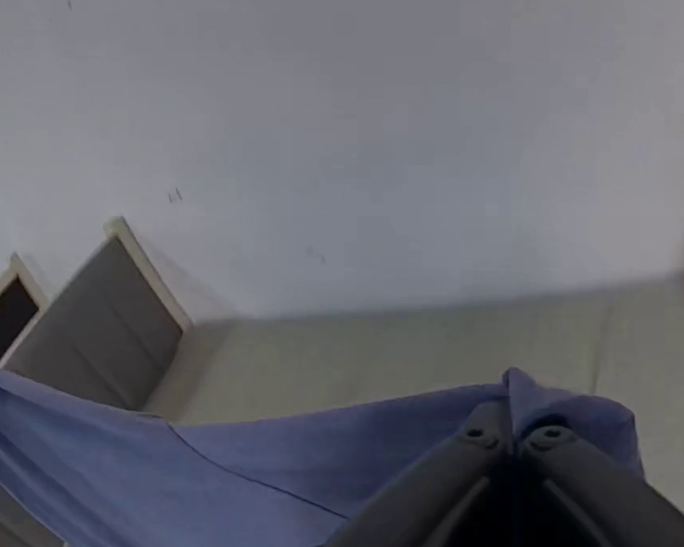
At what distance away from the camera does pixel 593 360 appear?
2.407 feet

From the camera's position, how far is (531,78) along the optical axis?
2.137 ft

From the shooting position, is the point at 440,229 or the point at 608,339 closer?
the point at 608,339

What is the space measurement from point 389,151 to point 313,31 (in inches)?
10.44

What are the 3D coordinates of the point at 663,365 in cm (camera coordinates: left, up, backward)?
(-54.6, -18.2, -65.1)

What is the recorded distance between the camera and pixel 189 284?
4.427ft

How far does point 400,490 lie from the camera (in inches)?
3.11

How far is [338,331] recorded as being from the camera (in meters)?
1.113

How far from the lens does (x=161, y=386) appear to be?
125.4 cm

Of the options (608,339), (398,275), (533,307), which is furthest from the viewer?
(398,275)

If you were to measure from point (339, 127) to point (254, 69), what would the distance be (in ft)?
0.680

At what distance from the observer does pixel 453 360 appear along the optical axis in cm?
89.3

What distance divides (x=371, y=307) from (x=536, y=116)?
619mm

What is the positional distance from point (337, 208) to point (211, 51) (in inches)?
16.48

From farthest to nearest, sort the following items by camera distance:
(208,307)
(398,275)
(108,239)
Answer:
(208,307) → (108,239) → (398,275)

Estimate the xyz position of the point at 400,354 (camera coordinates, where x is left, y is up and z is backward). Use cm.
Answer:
(-11.8, -17.3, -96.9)

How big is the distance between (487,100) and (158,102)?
738 millimetres

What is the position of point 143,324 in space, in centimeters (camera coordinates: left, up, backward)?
(58.7, -15.5, -129.2)

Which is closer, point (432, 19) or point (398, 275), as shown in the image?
point (432, 19)

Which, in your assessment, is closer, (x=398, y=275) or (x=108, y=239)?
(x=398, y=275)

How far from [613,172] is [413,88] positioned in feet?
1.293

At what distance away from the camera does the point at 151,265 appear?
1.353m

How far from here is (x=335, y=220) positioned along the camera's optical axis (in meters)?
0.995
